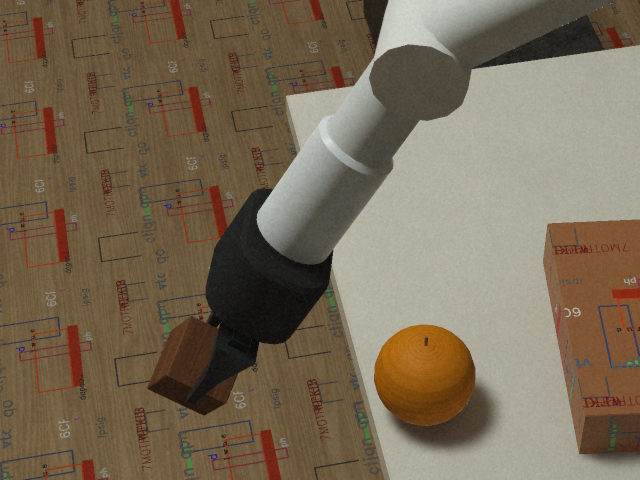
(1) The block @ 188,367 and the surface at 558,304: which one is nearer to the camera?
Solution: Going with the block @ 188,367.
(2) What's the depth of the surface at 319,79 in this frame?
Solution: 2.82 m or so.
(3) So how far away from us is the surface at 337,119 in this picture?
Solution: 0.88 m, roughly.
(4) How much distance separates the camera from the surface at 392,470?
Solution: 1.26 m, roughly.
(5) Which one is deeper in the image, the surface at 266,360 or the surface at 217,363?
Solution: The surface at 266,360 is further.
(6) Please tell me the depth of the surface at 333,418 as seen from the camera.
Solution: Roughly 2.30 m.
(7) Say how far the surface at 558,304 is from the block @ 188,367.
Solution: Around 0.46 m.
